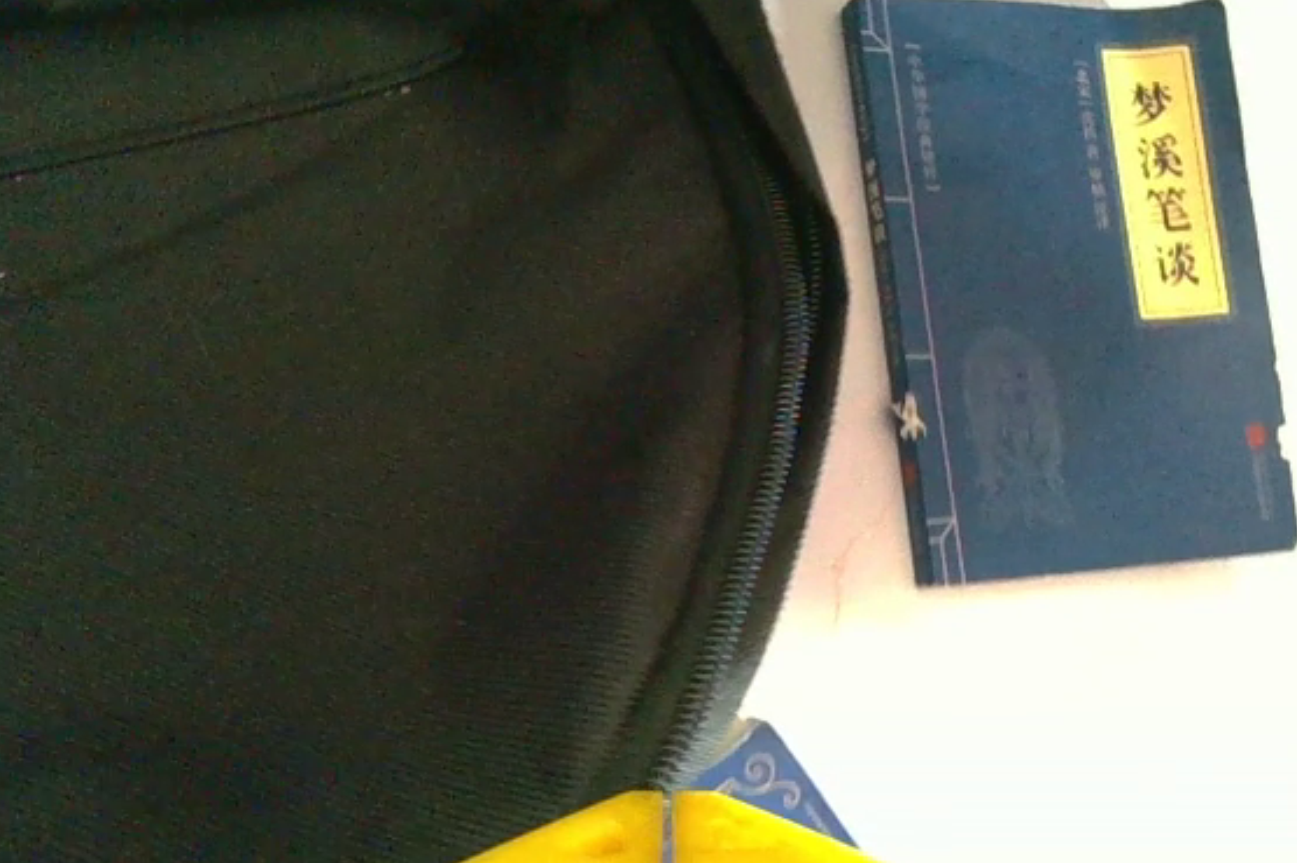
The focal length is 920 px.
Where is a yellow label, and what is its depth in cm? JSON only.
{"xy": [1169, 185], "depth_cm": 30.0}
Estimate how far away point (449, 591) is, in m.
0.182
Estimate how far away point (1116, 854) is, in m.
0.283
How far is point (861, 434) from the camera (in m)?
0.272
